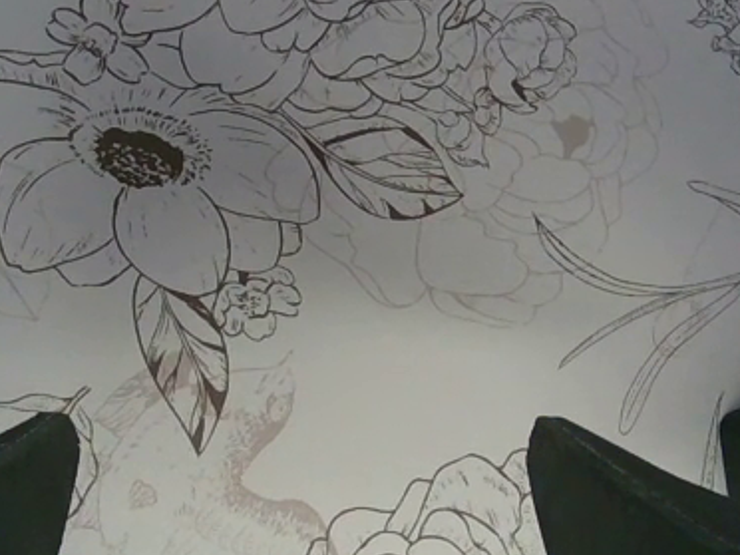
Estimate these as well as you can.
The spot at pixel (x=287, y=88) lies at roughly 22 cm from the camera.
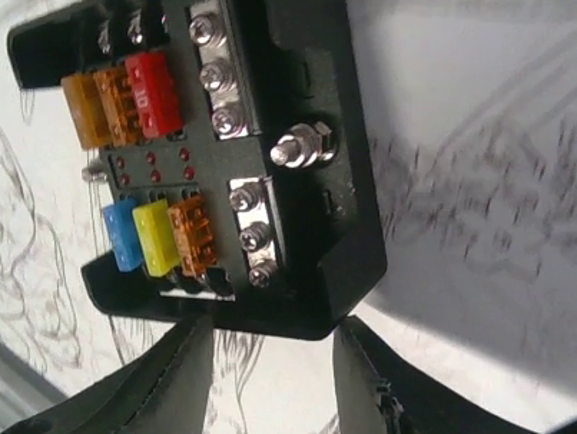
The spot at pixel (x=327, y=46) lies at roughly 13 cm from the camera.
